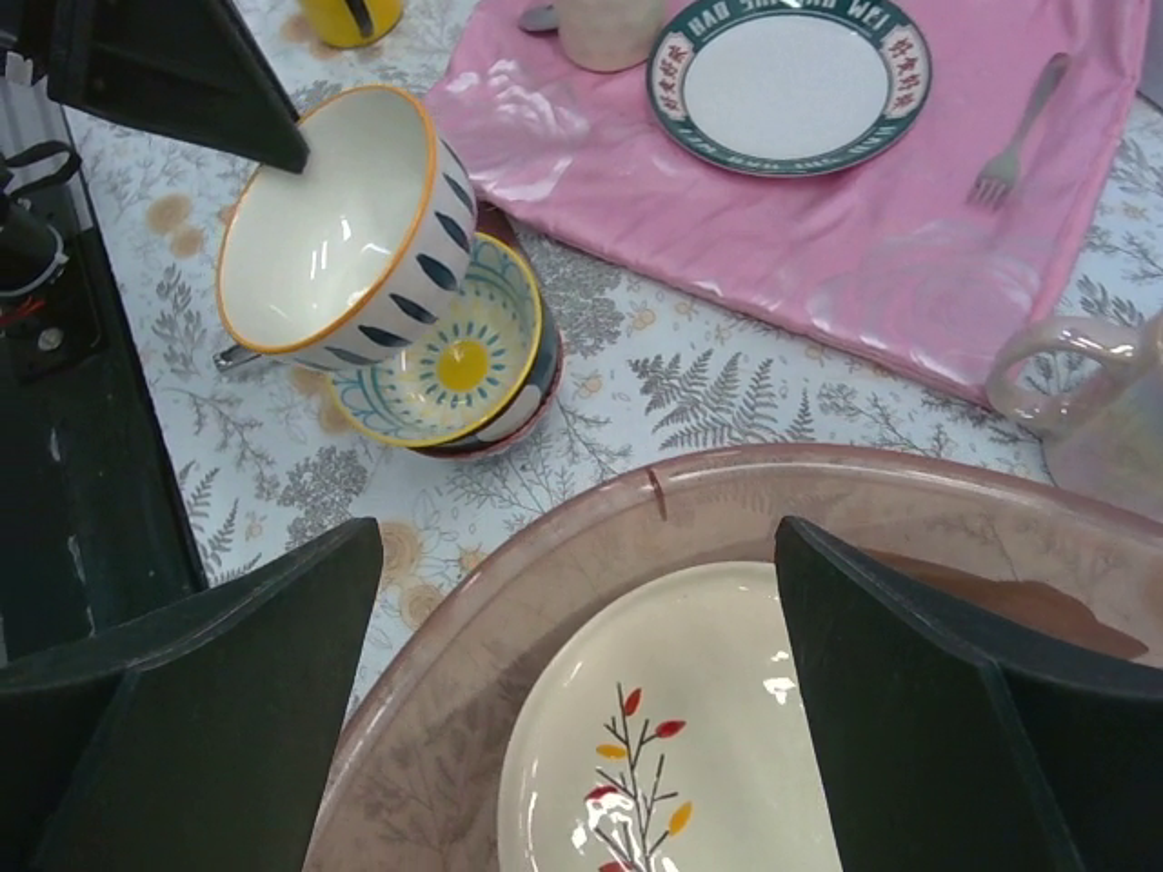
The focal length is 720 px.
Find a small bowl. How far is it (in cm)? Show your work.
Pixel: (346, 255)
Edges: (307, 365), (399, 91)
Size in pixels = sqrt((399 - 307)^2 + (365 - 91)^2) = 289 px
Actual size: about 11.0 cm
Depth = focal length * actual size / size in pixels = 720 * 11.0 / 289 = 27.4 cm
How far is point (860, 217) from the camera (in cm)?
46.6
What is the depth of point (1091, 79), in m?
0.49
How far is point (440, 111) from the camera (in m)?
0.55
